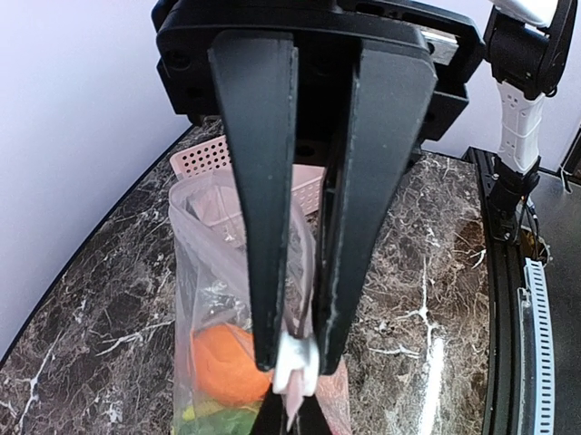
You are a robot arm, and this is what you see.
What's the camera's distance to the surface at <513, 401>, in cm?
approximately 29.0 cm
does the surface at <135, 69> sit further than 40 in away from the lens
no
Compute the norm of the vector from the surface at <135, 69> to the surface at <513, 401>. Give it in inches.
approximately 35.0 in
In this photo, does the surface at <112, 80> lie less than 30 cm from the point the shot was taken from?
no
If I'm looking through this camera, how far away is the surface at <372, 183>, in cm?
approximately 6.2 cm
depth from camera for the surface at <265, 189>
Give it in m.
approximately 0.063 m
